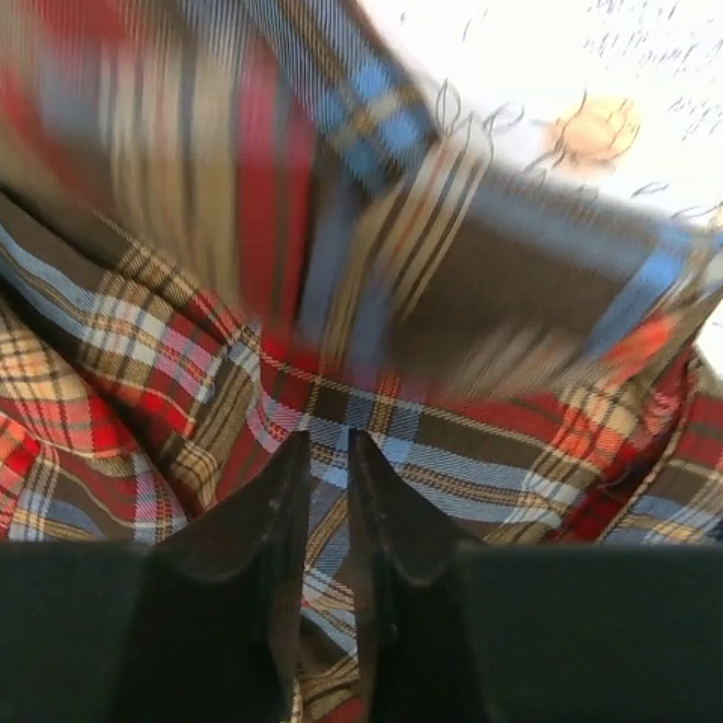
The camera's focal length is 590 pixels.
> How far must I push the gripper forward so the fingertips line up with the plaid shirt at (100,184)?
6.6 cm.
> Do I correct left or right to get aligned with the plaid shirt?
Left.
